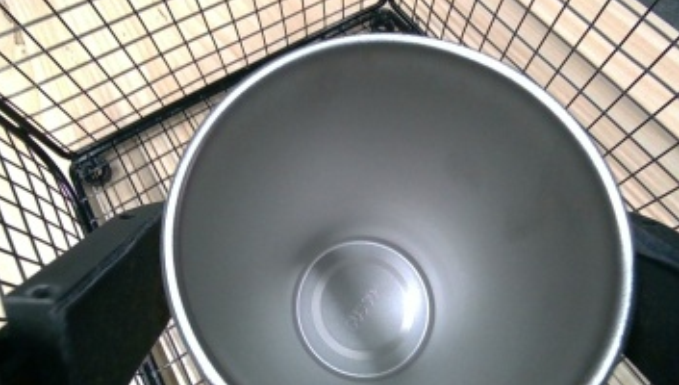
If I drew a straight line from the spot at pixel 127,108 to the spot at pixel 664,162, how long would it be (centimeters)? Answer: Straight line: 28.9 cm.
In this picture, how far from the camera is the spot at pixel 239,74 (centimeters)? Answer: Depth: 23.7 cm.
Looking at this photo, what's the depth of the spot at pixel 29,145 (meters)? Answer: 0.188 m from the camera.
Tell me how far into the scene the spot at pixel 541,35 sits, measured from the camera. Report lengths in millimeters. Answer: Looks like 246 mm.
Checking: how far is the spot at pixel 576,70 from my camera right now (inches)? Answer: It's 9.3 in away.
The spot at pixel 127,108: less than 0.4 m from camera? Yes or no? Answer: yes
